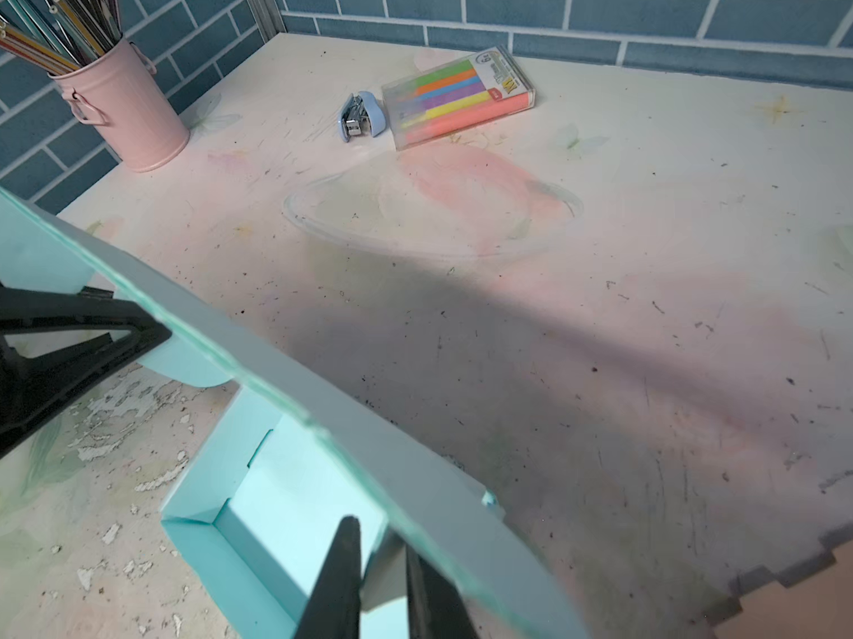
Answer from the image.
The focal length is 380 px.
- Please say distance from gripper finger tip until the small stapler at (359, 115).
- 15.9 inches
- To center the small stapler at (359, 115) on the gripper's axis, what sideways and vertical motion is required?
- left 0.6 inches; up 3.4 inches
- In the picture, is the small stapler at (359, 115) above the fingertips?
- yes
